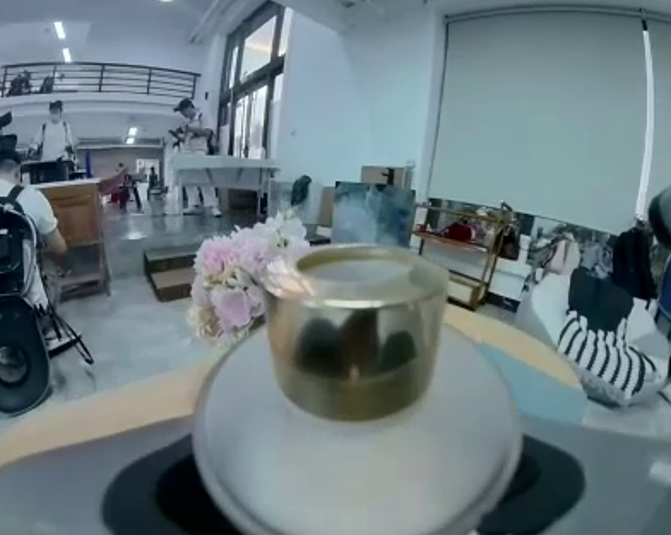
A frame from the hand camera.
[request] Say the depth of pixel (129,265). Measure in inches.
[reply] Close to 67.9 inches.
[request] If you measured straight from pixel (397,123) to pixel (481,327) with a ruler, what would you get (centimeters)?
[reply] My estimate is 213.5 centimeters.
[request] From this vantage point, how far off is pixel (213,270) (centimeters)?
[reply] 25.3 centimeters or so.
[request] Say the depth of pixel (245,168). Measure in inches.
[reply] Roughly 109.4 inches.
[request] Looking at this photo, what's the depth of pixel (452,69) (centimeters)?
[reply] Maybe 181.1 centimeters.
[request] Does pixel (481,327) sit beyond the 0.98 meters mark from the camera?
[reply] No
